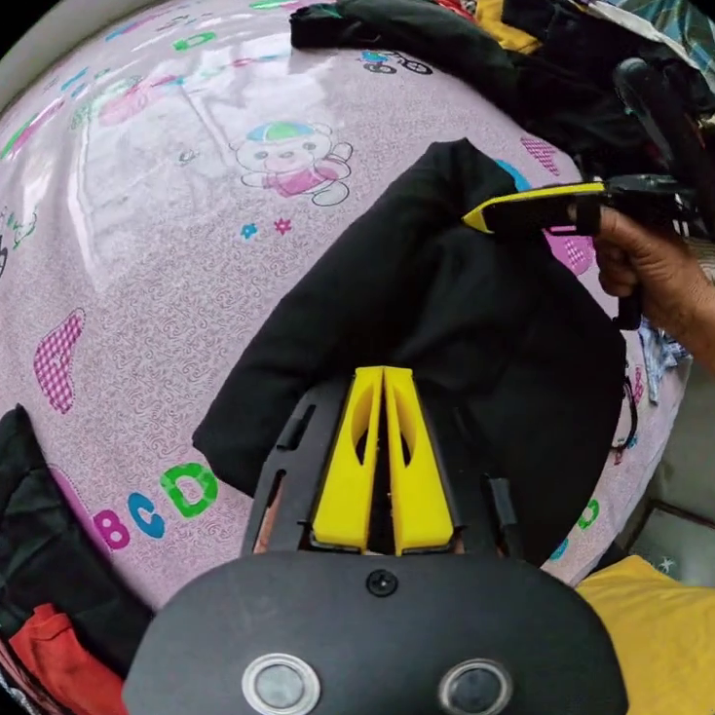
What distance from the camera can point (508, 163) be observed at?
33.4cm

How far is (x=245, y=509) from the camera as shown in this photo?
0.20 metres

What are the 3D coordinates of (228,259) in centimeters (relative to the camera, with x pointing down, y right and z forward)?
(-9.5, -12.4, 24.1)

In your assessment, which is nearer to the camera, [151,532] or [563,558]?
[151,532]

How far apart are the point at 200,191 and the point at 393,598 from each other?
0.36 m

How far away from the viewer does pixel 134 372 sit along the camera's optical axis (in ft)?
0.68

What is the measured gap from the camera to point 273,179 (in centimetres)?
26.0

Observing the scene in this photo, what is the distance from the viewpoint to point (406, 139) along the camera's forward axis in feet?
0.99

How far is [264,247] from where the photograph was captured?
24.8 centimetres

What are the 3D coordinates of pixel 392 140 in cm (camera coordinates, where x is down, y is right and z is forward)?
(-28.6, 4.1, 29.7)

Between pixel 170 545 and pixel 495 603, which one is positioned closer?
pixel 495 603

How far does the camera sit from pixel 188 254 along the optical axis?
0.23m

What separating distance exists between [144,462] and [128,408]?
5.1 cm

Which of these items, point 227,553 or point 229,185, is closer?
point 227,553

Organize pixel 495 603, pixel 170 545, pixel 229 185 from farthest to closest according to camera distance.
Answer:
pixel 229 185
pixel 170 545
pixel 495 603

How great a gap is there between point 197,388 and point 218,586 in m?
0.21

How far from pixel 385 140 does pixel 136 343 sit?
368mm

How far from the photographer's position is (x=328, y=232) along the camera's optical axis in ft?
0.86

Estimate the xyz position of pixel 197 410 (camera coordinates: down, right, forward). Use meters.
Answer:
(0.044, -0.140, 0.214)

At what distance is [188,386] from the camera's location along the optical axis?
216 mm

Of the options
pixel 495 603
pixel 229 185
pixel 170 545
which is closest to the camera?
pixel 495 603

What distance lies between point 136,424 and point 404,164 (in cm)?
40.5

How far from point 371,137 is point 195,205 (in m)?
0.23
